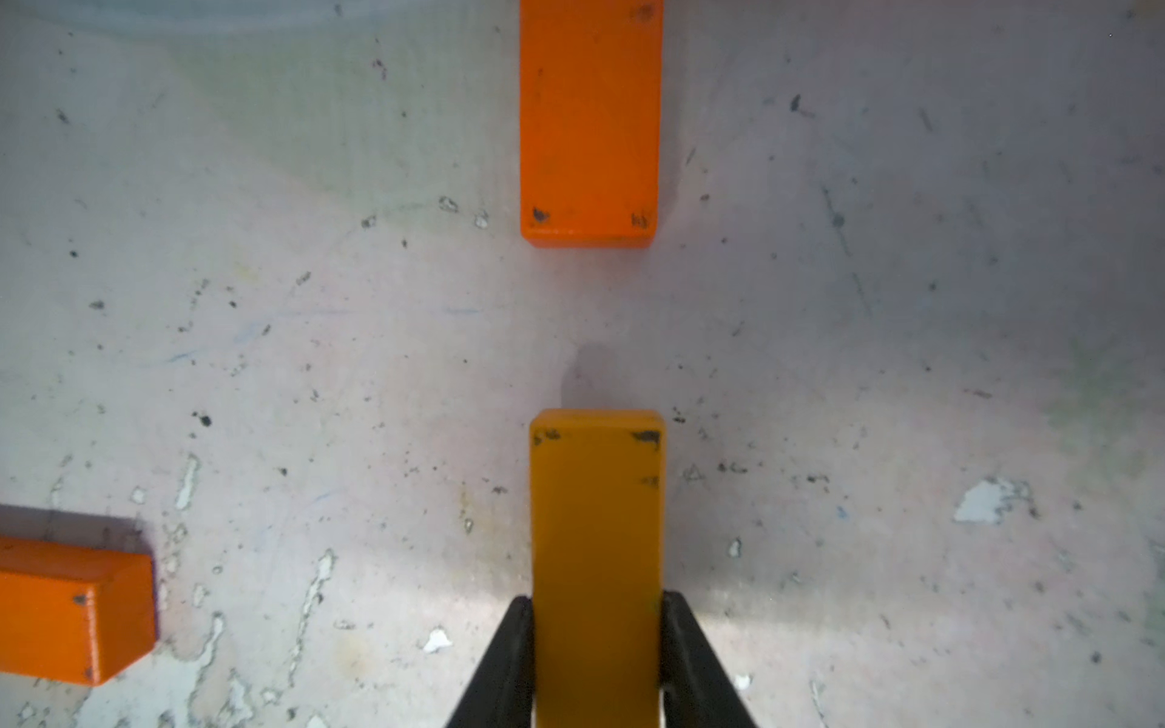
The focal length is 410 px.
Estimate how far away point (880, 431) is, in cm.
10.0
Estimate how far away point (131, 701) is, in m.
0.13
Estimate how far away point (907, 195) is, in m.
0.09
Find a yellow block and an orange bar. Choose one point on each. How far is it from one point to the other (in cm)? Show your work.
Yellow block: pixel (608, 468), depth ≈ 7.8 cm
Orange bar: pixel (592, 43), depth ≈ 8.2 cm
Difference across the image ≈ 7.8 cm
Depth difference = 8.2 - 7.8 = 0.4 cm
Straight-line distance = √(difference across the image² + depth difference²) = √(7.8² + 0.4²) = 7.8 cm
